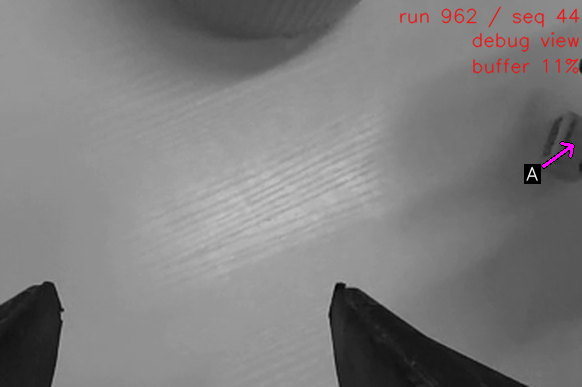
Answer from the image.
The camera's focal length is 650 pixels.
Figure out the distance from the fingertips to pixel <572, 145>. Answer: approx 28.9cm
